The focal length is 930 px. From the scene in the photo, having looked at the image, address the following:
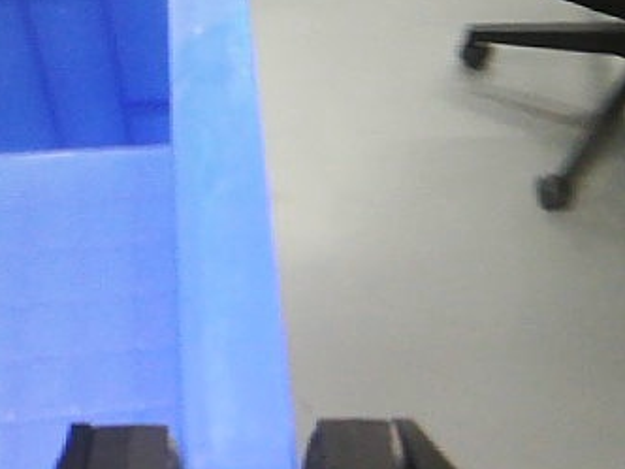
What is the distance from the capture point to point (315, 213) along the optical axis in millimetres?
1577

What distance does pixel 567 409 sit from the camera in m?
1.183

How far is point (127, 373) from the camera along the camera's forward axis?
11.75 inches

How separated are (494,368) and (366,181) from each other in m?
0.505

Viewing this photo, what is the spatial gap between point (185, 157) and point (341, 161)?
152.0 centimetres

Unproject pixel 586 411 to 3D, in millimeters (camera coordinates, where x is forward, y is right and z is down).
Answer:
(1184, 334, 218)

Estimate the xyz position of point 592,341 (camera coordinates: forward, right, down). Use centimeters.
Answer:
(118.7, 34.2, 13.3)

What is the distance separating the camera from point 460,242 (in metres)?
1.081

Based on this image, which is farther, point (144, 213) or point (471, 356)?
point (471, 356)

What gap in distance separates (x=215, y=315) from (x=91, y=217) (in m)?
0.232

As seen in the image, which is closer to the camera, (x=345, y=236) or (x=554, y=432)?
(x=554, y=432)

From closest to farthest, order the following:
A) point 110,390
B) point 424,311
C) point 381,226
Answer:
point 110,390, point 424,311, point 381,226

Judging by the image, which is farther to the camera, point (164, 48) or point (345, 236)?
point (345, 236)

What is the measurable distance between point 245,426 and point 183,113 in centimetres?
5.0

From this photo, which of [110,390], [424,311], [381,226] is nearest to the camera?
[110,390]

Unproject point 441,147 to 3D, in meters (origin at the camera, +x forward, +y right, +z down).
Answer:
(1.608, 0.217, -0.147)

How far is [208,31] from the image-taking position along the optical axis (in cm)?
13.1

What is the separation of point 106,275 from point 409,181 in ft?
3.689

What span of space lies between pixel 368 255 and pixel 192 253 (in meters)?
1.272

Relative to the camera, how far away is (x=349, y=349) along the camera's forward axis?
1333 mm

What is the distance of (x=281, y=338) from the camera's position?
10.3 centimetres

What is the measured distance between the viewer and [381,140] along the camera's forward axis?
1.508 meters

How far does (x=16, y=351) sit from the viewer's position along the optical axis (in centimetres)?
29.1
